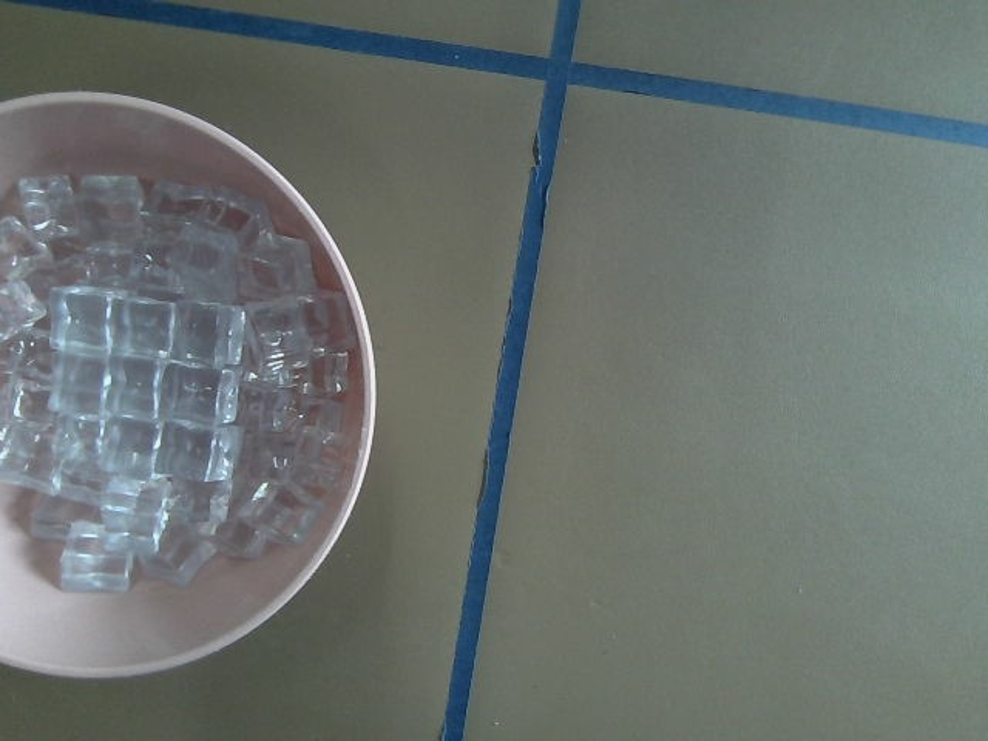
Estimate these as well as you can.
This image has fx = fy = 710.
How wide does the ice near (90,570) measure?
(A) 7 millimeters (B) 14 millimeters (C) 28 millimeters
C
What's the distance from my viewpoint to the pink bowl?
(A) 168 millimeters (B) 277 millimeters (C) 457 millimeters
B
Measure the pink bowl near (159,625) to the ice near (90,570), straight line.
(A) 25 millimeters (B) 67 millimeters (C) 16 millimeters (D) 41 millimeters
D
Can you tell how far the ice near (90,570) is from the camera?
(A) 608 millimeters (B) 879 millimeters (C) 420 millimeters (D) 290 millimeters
D
